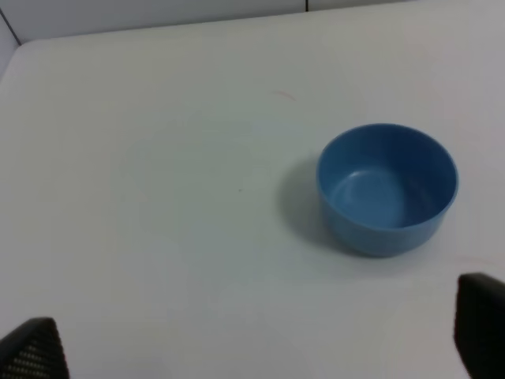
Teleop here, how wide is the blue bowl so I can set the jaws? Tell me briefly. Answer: Edge to edge, the blue bowl spans 11.4 centimetres.
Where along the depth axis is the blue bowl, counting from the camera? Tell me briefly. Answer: The range from the camera to the blue bowl is 46.5 centimetres.
